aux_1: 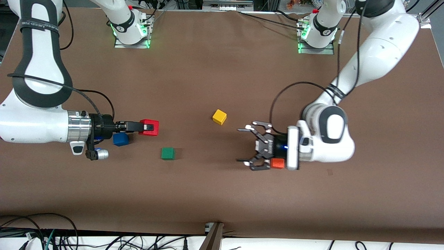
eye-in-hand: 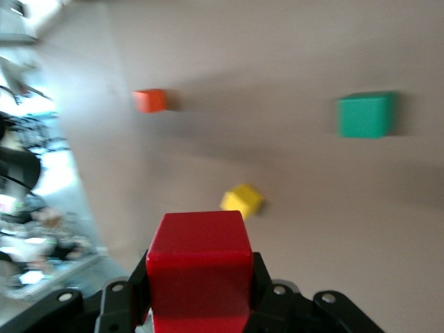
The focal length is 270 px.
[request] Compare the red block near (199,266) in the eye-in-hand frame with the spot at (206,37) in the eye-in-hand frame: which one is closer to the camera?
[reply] red block near (199,266) in the eye-in-hand frame
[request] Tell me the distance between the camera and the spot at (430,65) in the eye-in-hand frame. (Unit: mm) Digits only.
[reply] 296
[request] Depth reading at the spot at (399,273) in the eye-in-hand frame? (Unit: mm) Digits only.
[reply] 398
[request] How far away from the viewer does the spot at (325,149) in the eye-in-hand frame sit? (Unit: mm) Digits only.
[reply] 412
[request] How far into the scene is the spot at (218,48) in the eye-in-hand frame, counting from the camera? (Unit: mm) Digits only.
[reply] 488
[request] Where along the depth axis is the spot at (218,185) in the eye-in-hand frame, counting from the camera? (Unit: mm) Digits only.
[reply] 616
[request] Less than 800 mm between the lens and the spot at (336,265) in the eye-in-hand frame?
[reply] Yes.
